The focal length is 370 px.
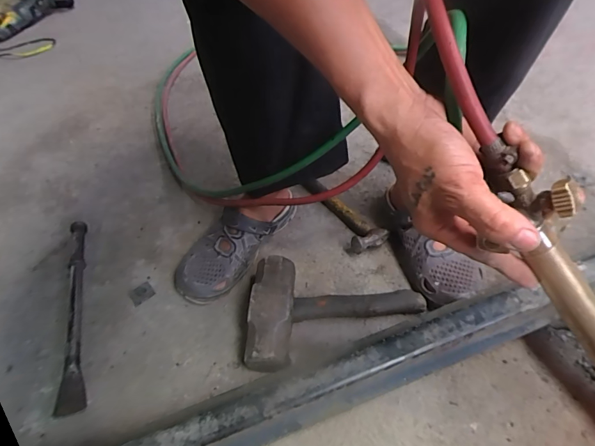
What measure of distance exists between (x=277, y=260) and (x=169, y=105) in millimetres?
642

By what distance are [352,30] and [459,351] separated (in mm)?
387

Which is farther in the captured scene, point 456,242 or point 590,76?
point 590,76

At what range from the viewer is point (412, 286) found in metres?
0.567

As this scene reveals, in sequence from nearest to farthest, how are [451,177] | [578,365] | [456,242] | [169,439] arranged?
1. [451,177]
2. [456,242]
3. [169,439]
4. [578,365]

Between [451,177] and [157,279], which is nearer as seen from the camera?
[451,177]

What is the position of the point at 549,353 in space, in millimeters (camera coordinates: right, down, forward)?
(340, 176, 497)

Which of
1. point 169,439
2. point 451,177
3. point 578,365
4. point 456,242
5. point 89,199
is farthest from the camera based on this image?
point 89,199

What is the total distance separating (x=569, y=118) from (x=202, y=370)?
0.845m

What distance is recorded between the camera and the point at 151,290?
0.610 m

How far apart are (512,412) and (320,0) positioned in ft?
1.632

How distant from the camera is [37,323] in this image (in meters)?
0.594

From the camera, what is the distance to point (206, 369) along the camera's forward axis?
0.522m

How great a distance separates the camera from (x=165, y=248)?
2.223 feet

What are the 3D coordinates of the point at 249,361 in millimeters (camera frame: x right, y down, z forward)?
(-62, 180, 477)

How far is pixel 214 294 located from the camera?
0.577m

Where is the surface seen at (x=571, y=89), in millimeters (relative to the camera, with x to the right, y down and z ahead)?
(588, -286, 790)

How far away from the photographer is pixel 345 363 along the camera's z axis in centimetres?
43.0

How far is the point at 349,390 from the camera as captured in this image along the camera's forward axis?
42.2 centimetres

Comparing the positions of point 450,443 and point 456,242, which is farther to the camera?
point 450,443

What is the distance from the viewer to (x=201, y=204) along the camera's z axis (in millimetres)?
734

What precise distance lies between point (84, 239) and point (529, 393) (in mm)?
748

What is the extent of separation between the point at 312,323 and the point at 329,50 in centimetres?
39.6
